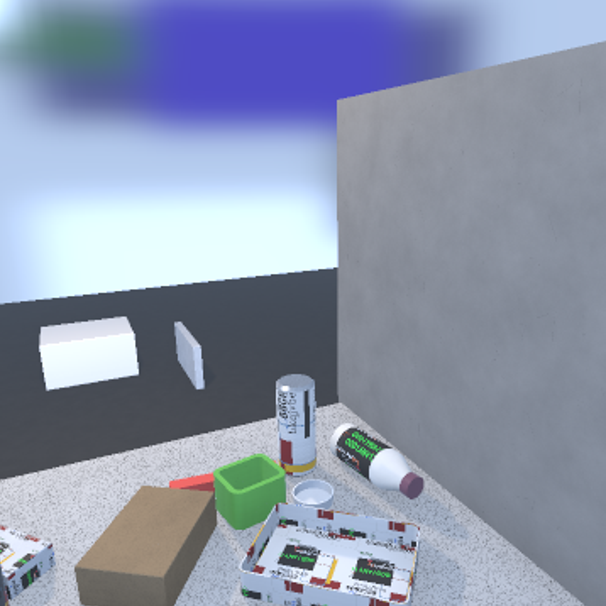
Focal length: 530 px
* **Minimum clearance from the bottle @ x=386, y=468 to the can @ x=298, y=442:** 2.2 cm
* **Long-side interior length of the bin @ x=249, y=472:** 6.0 cm
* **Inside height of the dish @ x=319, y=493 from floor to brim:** 1.1 cm
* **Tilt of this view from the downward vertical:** 75°
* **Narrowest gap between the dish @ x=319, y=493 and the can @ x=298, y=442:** 2.9 cm
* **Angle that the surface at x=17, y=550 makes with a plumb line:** 90°
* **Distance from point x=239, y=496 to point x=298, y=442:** 12.3 cm
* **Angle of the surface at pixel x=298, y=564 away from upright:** 90°
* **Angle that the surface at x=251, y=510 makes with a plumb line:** 0°
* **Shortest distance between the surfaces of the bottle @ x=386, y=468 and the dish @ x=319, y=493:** 4.7 cm
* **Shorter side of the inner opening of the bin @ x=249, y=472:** 5.2 cm
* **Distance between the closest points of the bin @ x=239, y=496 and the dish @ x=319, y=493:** 0.8 cm
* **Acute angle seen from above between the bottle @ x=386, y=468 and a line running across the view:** 57°
